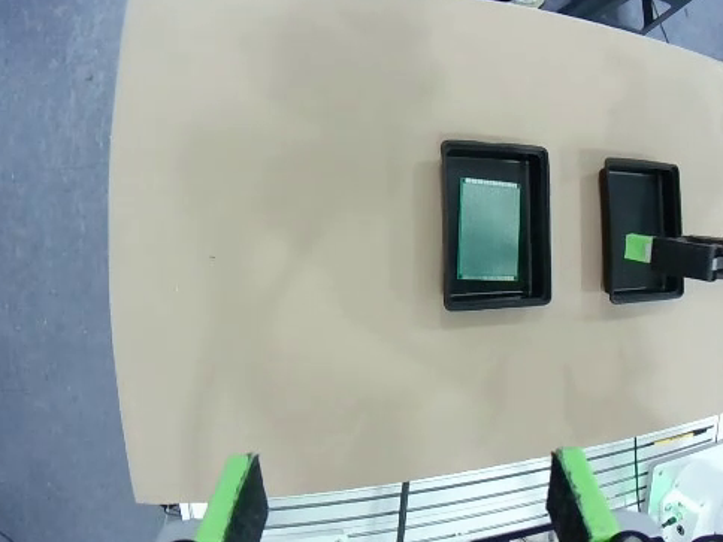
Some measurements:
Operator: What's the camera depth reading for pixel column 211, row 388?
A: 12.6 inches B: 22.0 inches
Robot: B
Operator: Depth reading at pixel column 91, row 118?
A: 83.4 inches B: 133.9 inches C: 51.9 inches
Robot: C
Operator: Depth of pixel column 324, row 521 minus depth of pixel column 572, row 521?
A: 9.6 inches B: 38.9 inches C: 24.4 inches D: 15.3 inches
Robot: C
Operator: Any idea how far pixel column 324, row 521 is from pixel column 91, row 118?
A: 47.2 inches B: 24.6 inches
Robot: A
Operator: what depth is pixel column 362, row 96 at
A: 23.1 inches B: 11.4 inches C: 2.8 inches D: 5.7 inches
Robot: A
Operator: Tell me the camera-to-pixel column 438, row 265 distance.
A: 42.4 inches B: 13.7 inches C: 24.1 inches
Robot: C
